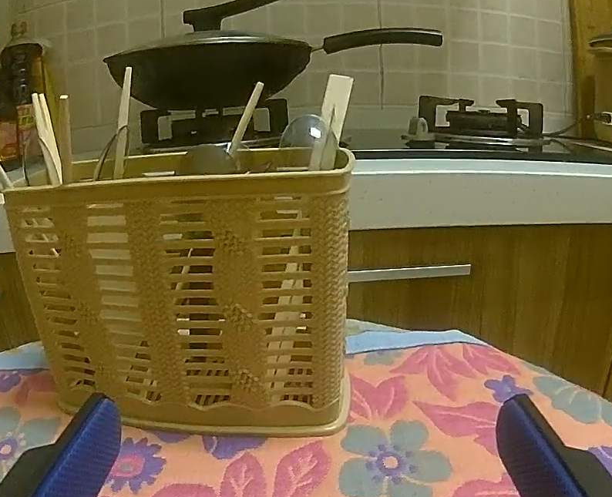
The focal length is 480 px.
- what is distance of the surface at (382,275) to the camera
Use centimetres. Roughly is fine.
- 43 centimetres
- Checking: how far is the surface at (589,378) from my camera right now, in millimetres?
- 504 millimetres
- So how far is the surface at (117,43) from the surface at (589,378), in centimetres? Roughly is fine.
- 104 centimetres
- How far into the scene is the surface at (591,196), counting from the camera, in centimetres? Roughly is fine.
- 41 centimetres
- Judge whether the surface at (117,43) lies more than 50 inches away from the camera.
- no
